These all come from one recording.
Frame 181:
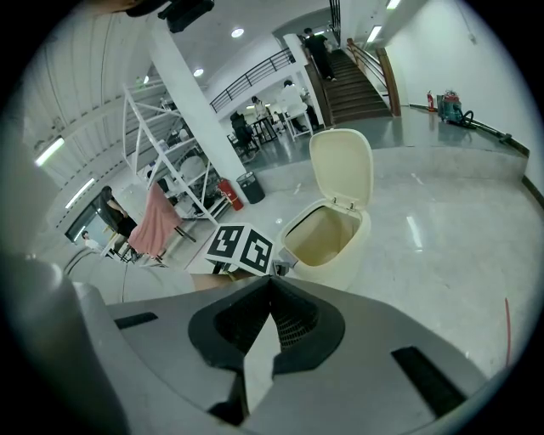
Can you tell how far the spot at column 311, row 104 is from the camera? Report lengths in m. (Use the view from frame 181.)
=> 2.05 metres.
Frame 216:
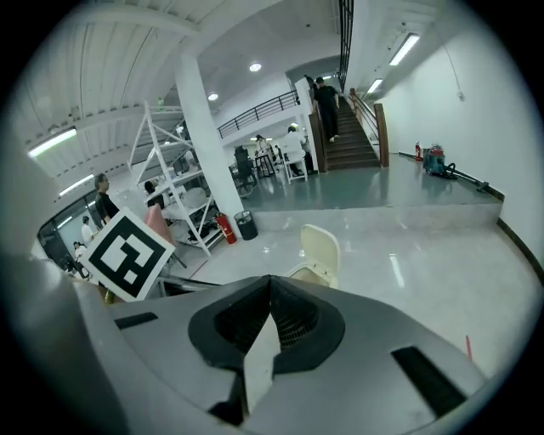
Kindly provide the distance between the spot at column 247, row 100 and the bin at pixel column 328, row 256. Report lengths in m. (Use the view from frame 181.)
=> 7.81 metres.
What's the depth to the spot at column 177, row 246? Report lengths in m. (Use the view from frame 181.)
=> 1.61 metres.
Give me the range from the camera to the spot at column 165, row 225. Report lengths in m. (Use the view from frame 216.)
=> 1.34 metres.
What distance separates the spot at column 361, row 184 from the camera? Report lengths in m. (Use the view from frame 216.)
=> 1.56 metres.
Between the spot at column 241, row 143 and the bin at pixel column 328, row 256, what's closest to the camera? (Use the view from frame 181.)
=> The bin at pixel column 328, row 256.
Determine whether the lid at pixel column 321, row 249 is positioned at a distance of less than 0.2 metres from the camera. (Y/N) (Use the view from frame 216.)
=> N.
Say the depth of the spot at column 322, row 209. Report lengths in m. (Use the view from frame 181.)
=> 0.46 metres.
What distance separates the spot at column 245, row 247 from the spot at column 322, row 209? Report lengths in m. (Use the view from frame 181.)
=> 0.37 metres.
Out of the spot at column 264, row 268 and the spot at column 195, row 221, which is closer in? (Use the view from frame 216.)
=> The spot at column 264, row 268.
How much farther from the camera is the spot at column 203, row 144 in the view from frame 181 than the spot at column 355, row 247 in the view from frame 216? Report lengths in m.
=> 0.22 metres.
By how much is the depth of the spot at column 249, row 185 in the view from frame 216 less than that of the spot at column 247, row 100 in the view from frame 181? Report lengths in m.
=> 1.85 metres.
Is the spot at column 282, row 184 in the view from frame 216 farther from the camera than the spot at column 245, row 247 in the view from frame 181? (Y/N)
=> Y.
